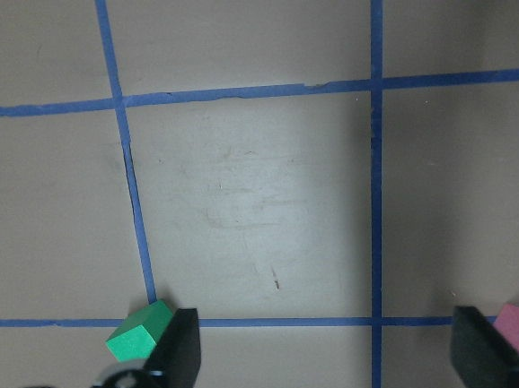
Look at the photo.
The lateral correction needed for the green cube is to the left.
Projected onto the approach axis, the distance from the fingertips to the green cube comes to 223 millimeters.
